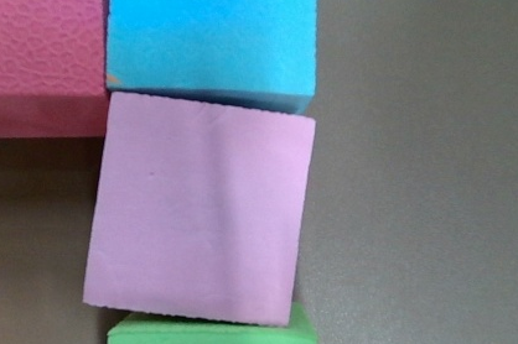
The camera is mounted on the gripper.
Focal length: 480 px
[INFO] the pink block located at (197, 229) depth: 135 mm
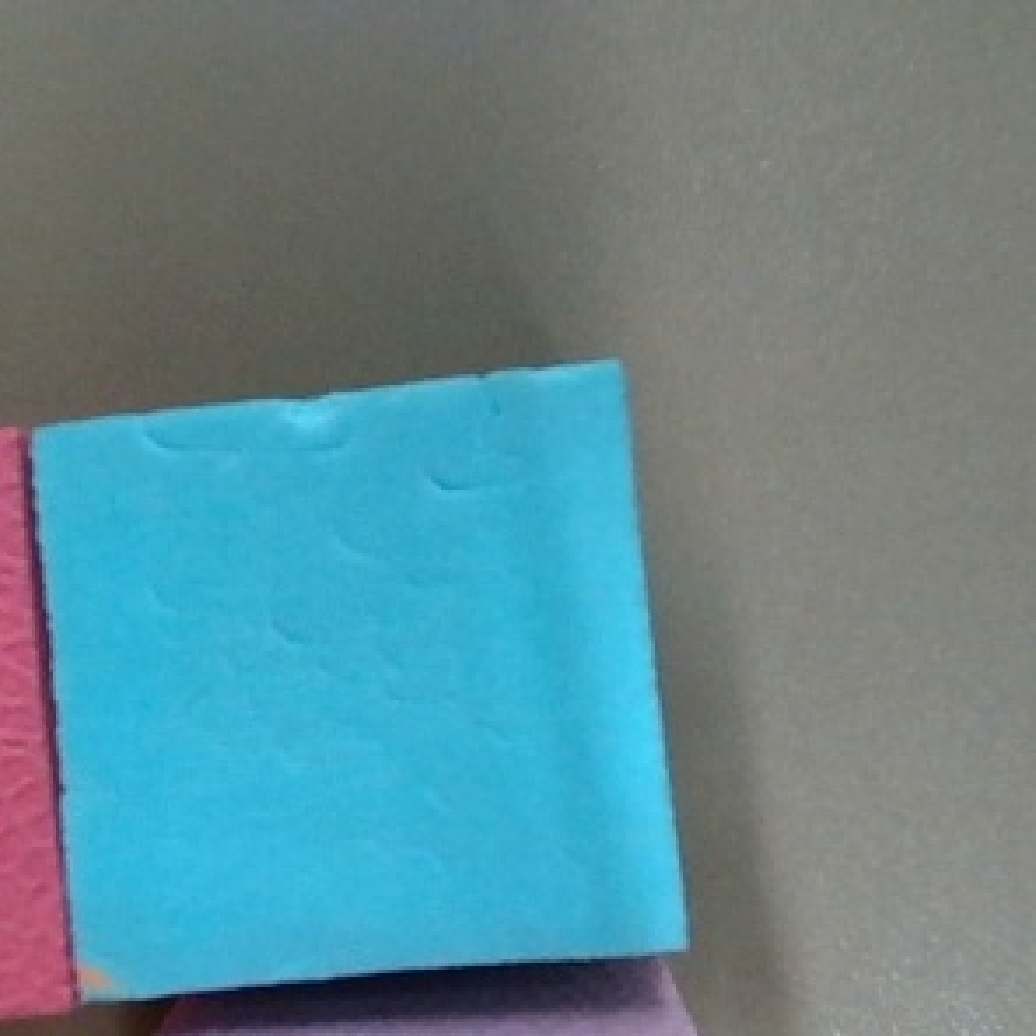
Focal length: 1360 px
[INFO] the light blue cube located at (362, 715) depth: 132 mm
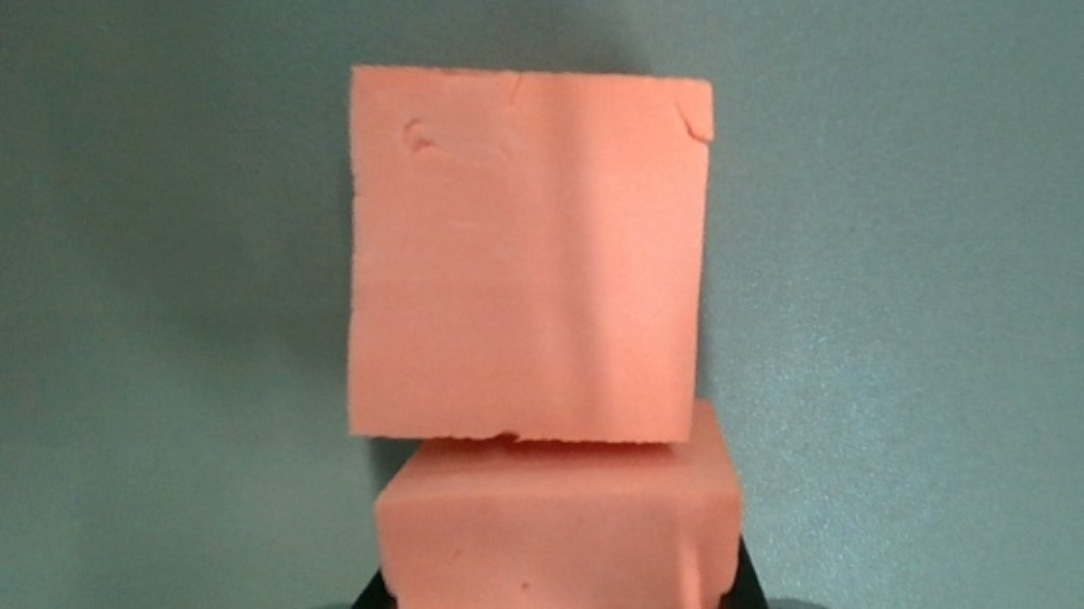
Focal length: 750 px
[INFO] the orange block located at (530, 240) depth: 123 mm
